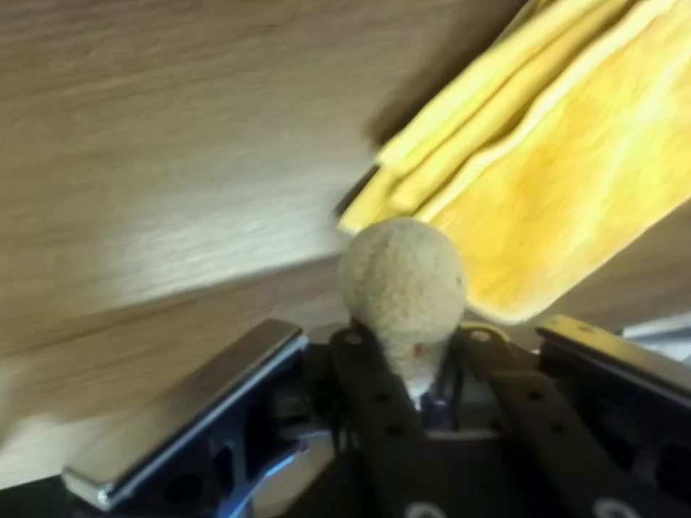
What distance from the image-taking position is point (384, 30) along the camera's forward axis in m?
0.230

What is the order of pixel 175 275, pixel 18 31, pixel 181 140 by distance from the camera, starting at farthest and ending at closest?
pixel 175 275 → pixel 181 140 → pixel 18 31

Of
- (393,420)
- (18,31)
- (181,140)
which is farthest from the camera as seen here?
(181,140)

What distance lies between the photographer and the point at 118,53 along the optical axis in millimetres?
209

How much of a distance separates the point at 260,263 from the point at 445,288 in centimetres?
18.7

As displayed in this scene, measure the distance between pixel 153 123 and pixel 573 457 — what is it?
21.3 centimetres

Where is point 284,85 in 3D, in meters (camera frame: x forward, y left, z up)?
(0.236, 0.028, 0.078)

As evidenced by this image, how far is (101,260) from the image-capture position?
0.276m

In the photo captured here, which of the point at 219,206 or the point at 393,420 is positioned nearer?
the point at 393,420

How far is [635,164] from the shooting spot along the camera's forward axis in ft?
0.973

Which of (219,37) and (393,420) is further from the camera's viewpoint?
(219,37)

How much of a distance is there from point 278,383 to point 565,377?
0.205 ft

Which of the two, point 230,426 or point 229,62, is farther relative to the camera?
point 229,62

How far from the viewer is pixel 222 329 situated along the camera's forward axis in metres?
0.332

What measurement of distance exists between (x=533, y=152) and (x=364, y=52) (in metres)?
0.105

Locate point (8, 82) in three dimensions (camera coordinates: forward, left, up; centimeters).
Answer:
(20.5, 13.6, 7.2)

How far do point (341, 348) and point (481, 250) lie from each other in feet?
0.694

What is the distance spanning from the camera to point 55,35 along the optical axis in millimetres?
198

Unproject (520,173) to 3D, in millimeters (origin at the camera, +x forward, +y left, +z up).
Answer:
(287, -92, 45)

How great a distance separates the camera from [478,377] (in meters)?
0.109

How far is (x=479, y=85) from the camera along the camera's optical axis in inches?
9.81

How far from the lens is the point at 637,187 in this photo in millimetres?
307

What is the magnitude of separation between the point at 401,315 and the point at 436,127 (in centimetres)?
15.8
